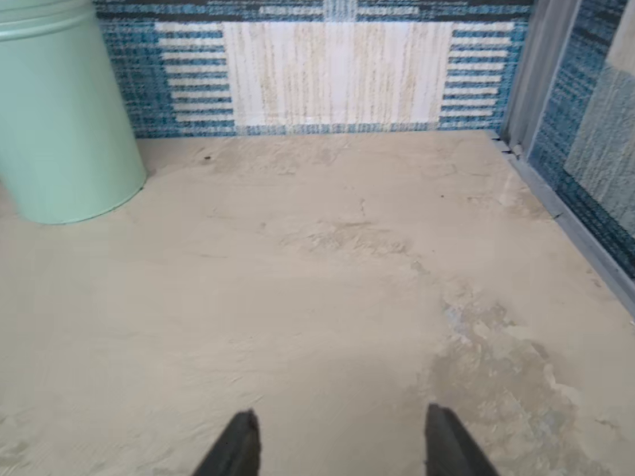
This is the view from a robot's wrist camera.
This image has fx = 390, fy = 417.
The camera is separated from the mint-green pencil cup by 285 millimeters.
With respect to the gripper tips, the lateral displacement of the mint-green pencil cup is 226 millimeters to the left.
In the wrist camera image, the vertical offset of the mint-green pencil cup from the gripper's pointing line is 23 millimeters up.
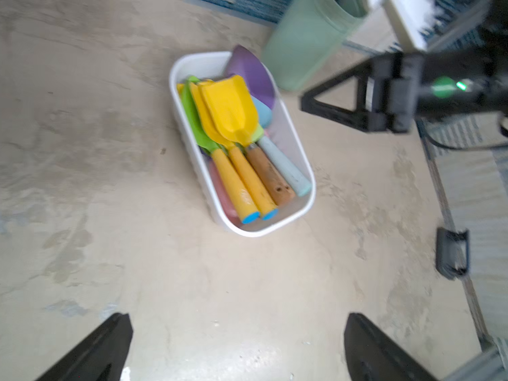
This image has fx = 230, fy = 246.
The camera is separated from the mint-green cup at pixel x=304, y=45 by 366 millimeters.
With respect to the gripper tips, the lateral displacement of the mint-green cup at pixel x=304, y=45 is 107 millimeters to the right.
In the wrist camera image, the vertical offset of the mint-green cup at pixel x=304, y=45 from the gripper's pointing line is 126 millimeters up.
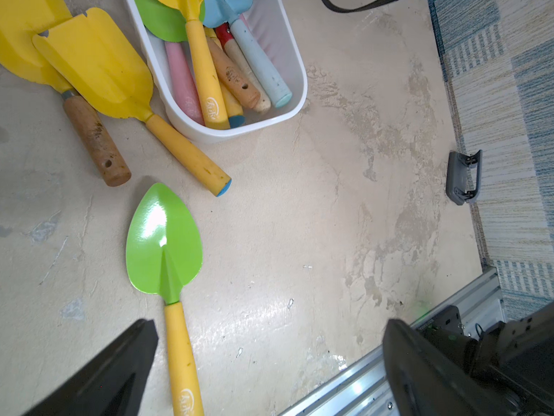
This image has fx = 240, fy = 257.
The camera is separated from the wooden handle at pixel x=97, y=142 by 208 millimeters.
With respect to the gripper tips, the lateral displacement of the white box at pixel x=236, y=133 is 33 millimeters to the left.
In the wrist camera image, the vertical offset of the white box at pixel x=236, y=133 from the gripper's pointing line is 33 millimeters up.
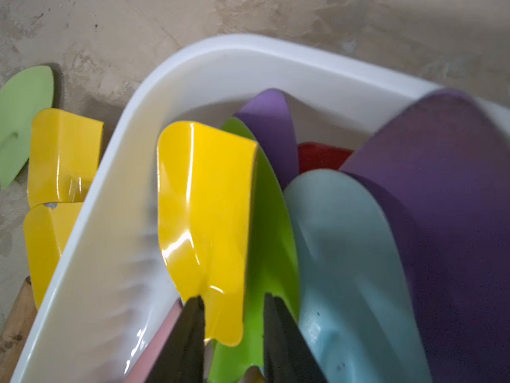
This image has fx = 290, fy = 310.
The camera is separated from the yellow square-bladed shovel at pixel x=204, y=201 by 109 millimeters.
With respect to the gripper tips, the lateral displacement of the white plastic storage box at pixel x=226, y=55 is 3 millimeters to the left.
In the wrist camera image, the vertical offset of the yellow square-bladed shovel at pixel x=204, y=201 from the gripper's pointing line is 24 millimeters up.
